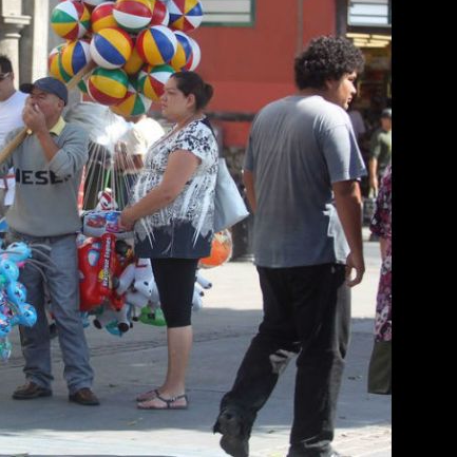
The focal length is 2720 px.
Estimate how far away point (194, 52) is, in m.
16.349
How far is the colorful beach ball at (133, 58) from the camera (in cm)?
1602.5
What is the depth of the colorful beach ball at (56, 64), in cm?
1682.0
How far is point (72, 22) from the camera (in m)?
16.510
